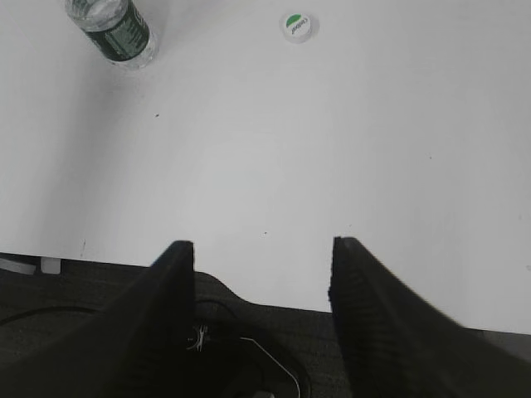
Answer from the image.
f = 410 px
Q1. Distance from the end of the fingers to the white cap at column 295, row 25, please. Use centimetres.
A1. about 40.0 centimetres

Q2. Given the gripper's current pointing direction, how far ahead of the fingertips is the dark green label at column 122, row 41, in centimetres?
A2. about 35.4 centimetres

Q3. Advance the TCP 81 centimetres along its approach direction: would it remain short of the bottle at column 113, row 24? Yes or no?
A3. no

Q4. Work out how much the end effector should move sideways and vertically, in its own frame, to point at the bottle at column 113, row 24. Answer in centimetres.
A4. left by 14.1 centimetres, up by 4.9 centimetres

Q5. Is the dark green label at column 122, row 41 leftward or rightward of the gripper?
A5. left

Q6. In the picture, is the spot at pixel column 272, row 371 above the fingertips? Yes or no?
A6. no

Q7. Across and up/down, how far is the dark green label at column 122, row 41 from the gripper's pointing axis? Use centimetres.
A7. left by 14.0 centimetres, up by 3.1 centimetres

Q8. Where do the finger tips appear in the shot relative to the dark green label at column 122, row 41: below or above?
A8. below

